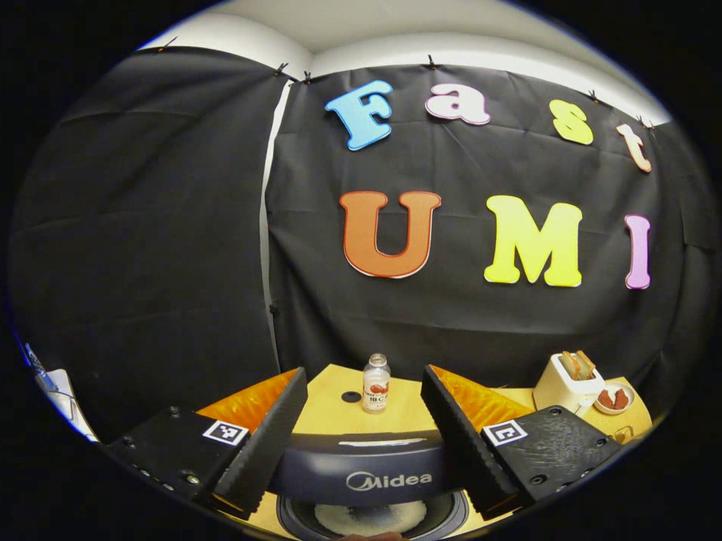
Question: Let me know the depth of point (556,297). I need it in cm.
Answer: 53.7 centimetres

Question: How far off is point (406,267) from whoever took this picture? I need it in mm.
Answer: 685 millimetres

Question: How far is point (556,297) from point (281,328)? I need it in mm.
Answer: 958 millimetres

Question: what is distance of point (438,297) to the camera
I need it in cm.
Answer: 66.5 centimetres

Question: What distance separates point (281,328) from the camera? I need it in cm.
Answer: 86.0 centimetres

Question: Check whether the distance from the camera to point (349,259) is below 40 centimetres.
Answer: no

